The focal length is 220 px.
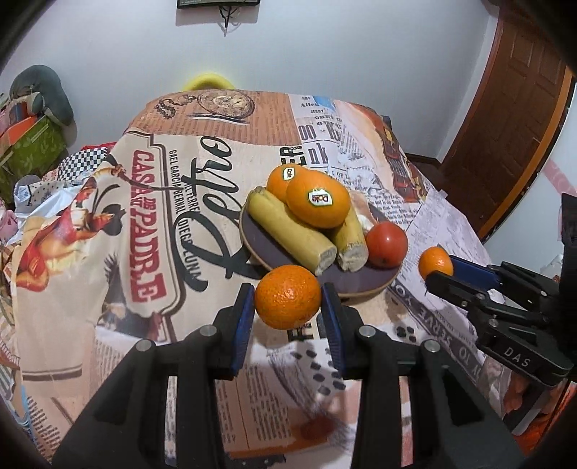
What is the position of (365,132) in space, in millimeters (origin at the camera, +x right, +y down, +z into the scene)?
(165, -216, 426)

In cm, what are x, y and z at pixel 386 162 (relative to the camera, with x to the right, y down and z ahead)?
(19.2, -13.8, 39.2)

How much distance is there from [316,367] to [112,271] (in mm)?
213

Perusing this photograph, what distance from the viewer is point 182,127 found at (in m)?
0.34

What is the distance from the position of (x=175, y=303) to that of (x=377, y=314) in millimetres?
197

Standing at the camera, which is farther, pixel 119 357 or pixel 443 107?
pixel 443 107

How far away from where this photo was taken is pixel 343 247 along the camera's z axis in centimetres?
21.3

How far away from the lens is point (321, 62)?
98.7 centimetres

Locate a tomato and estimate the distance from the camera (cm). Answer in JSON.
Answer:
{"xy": [387, 244], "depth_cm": 20.6}

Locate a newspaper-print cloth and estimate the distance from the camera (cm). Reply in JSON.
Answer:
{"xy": [152, 224], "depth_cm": 23.2}

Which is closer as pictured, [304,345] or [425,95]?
[304,345]

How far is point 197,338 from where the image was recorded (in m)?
0.07

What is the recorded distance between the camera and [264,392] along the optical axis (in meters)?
0.14

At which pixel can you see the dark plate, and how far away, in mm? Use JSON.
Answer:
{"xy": [364, 287], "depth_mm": 196}

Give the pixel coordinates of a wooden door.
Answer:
(512, 119)

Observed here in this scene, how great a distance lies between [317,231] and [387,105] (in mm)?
1572

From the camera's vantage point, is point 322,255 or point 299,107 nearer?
point 322,255

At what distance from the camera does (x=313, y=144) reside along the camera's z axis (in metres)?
0.39

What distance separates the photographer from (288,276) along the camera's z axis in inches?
4.54

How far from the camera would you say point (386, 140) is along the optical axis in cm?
47.3

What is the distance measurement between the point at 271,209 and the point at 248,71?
113.1 centimetres
